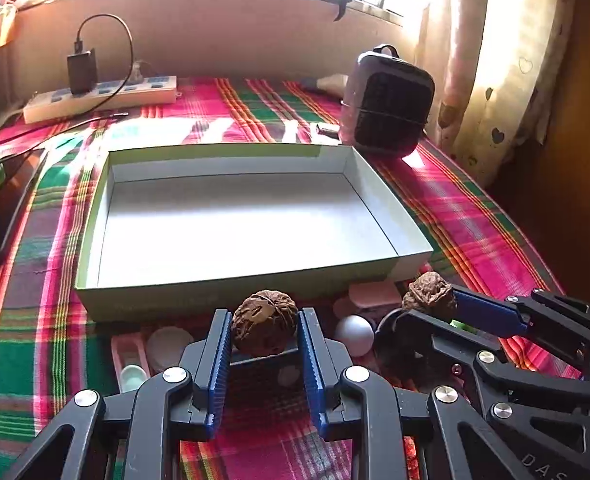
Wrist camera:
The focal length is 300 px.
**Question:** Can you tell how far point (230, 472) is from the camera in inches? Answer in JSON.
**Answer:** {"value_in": 4.5}

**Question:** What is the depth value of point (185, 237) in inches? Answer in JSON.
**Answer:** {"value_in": 8.3}

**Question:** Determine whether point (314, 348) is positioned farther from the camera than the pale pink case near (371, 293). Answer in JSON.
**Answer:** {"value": false}

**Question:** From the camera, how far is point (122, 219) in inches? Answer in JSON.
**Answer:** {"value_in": 8.1}

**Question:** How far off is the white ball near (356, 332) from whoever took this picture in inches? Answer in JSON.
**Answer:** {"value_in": 6.6}

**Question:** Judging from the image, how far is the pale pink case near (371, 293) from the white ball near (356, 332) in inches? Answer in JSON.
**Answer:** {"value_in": 1.2}

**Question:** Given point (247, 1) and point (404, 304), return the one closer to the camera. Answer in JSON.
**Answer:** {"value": "point (404, 304)"}

